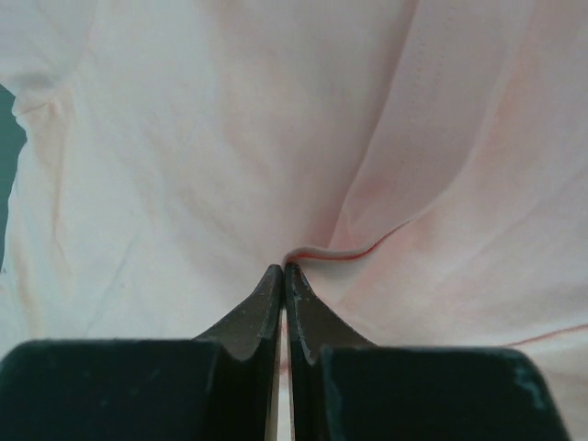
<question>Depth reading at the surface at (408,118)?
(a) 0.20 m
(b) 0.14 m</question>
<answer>(b)</answer>
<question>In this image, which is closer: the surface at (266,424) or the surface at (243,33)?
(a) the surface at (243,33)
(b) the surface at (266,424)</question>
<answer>(b)</answer>
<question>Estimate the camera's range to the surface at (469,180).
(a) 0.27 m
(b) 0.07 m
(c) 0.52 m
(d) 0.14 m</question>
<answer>(d)</answer>
